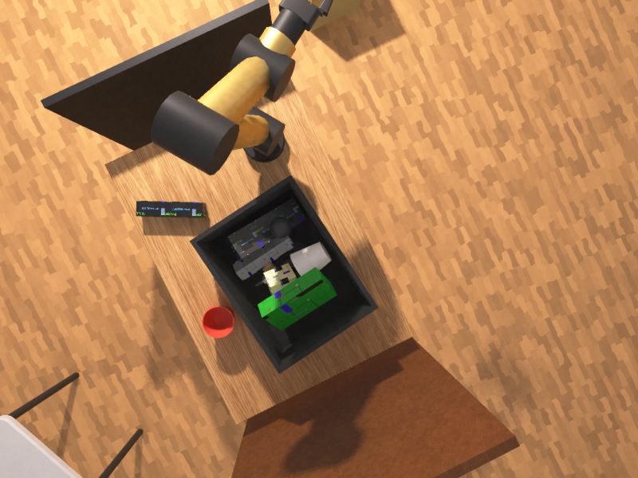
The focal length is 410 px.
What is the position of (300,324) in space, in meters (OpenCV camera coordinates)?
(-0.055, 0.249, 1.206)

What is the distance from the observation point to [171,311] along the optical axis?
186.2cm

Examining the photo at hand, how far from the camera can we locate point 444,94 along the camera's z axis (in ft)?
6.223

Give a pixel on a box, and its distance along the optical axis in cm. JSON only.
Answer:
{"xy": [297, 299], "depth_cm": 101.9}

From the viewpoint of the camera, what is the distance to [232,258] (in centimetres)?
119.4

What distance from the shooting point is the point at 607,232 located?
76.54 inches

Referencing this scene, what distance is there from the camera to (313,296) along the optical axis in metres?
1.035

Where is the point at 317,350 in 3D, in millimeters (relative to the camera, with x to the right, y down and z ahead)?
(-4, 325, 1213)

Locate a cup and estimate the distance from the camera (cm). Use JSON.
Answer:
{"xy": [310, 258], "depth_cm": 103.0}

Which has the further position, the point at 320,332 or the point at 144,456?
the point at 144,456

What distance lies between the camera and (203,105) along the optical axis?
63.7cm

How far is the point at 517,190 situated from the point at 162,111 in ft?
5.721

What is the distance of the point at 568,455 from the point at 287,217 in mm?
1862

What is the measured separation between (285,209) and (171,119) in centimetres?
53.2

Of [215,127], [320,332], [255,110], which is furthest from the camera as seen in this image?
[320,332]

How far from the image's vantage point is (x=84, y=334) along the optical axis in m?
1.847

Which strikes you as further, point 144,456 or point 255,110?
point 144,456

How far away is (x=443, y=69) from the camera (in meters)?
1.894

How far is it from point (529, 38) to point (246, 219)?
1626 mm
